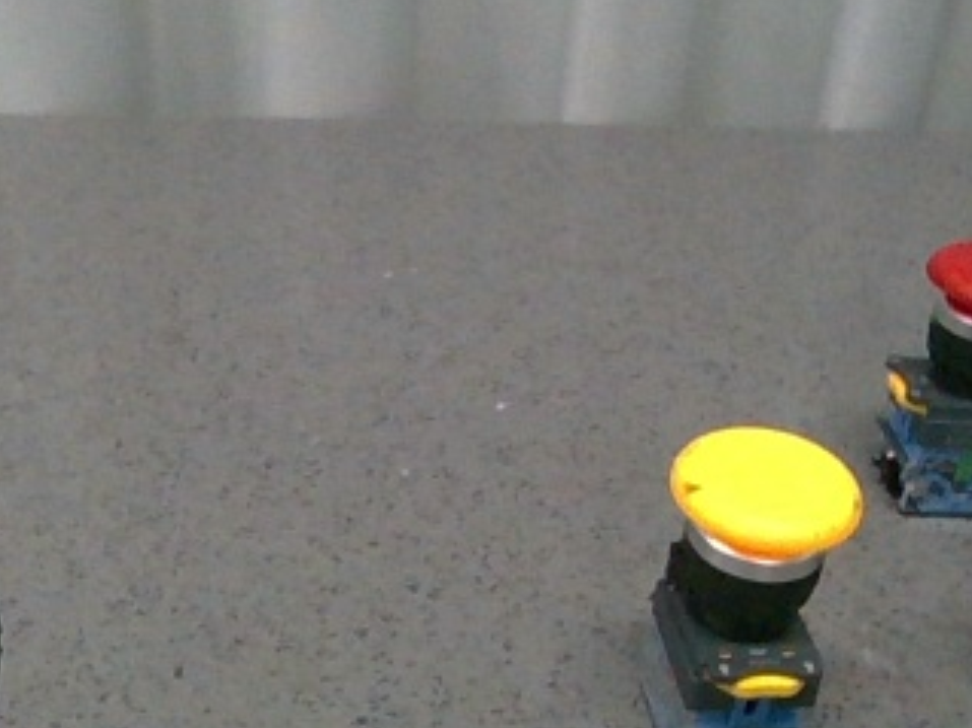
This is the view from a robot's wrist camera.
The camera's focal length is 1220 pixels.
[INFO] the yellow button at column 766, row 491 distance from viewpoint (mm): 249
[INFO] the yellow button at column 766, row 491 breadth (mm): 38
